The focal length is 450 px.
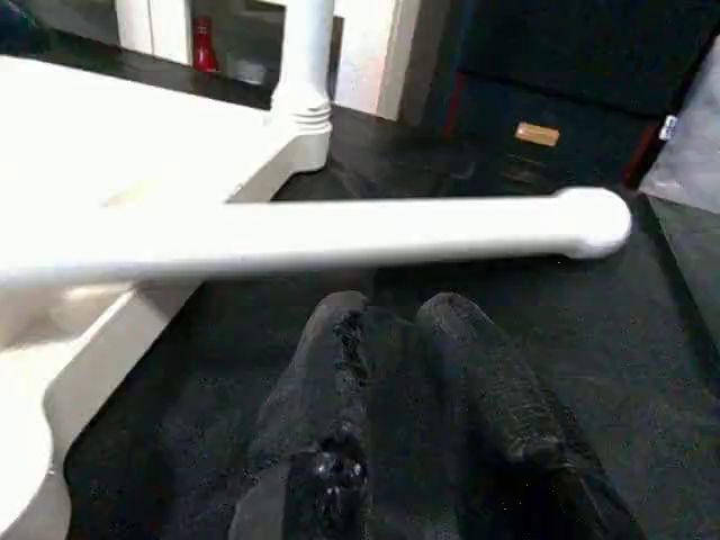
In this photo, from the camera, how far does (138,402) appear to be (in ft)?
0.539

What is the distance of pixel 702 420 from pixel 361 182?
26.3 cm

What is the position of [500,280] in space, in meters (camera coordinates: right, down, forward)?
(0.086, 0.003, 0.272)

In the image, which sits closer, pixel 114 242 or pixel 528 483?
pixel 528 483

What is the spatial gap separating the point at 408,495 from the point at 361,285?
112mm

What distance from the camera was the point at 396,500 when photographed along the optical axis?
150mm

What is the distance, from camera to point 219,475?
147mm

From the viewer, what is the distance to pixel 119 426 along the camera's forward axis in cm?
15.5

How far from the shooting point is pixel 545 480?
2.72 inches

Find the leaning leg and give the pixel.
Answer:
(336, 237)

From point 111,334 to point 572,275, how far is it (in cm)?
26.7

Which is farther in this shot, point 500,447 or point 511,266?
point 511,266

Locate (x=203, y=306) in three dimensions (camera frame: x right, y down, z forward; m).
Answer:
(-0.073, 0.014, 0.210)

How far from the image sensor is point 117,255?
0.551 ft

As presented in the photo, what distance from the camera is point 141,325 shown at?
0.173 metres

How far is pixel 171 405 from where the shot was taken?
165 mm

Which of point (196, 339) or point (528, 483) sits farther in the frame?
point (196, 339)
